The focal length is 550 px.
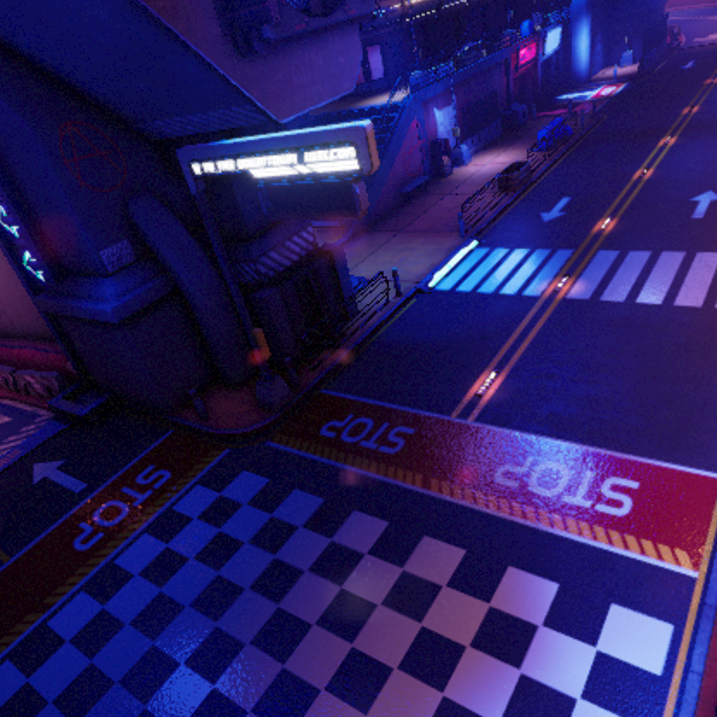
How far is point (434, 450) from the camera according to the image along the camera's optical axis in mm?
13533

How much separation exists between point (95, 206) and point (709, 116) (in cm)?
3281

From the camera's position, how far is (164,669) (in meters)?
9.84

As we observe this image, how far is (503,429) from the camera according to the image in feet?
44.8

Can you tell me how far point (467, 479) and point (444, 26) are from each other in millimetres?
42340

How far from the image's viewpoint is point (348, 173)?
10.8m

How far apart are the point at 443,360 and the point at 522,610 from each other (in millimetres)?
8710

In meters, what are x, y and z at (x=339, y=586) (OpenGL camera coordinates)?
(-0.39, -4.58, -10.64)

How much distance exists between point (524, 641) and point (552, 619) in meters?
0.65

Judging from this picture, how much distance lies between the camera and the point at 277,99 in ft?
43.6

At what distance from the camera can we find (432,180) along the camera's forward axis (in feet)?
110

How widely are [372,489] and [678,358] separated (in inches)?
343

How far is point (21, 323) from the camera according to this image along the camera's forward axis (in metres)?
22.1

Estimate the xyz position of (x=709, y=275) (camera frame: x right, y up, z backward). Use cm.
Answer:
(1091, 248, -1778)

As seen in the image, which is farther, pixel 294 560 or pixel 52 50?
pixel 52 50

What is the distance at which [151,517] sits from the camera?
13631mm

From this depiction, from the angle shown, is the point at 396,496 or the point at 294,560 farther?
the point at 396,496

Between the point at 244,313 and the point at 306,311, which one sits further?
the point at 306,311

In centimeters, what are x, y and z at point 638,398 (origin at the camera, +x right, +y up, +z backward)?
(680, -104, -1357)

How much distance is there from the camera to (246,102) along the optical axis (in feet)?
42.7

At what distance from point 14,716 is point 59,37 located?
1367 cm

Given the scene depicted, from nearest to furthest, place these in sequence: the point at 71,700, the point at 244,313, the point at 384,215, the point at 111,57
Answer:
the point at 71,700 → the point at 111,57 → the point at 244,313 → the point at 384,215

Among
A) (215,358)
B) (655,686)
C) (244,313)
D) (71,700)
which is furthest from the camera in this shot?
(215,358)
